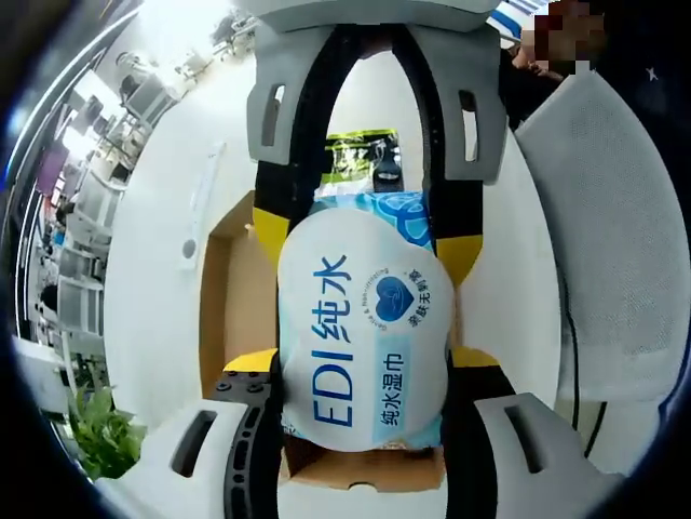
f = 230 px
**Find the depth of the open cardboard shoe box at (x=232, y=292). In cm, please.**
28.7 cm

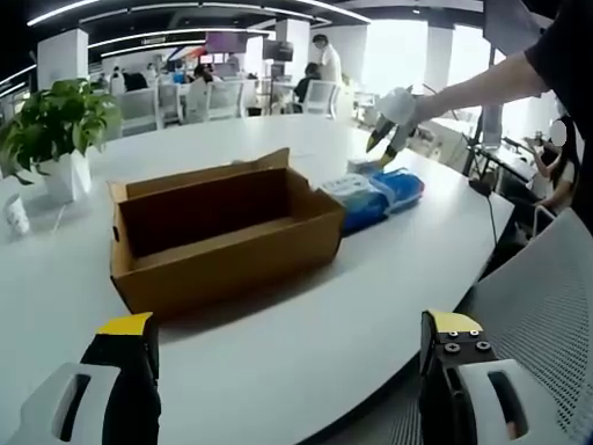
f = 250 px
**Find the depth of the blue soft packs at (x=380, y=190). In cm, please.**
45.2 cm

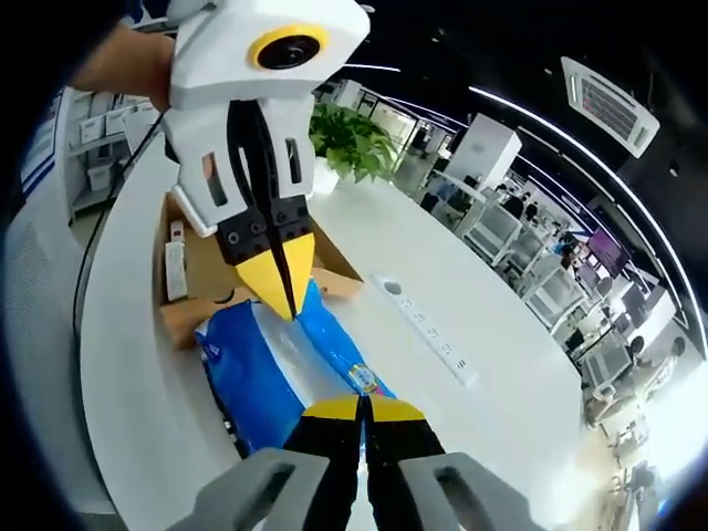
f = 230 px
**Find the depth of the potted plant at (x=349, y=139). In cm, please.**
56.9 cm

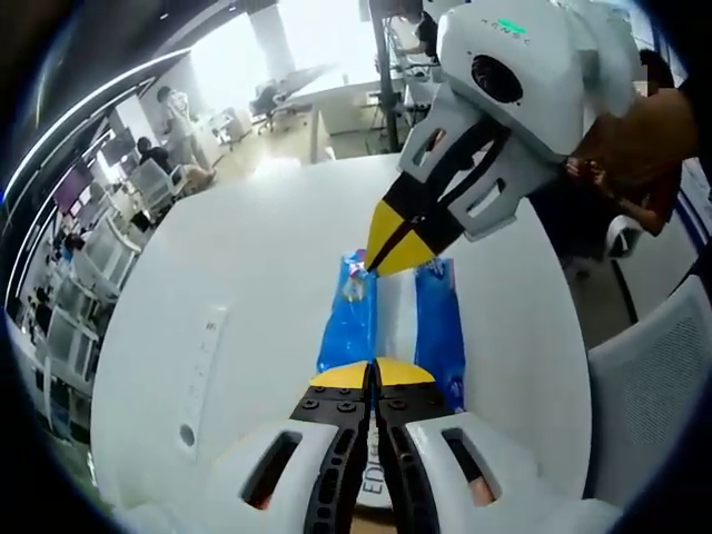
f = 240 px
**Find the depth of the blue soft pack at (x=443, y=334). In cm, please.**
13.6 cm

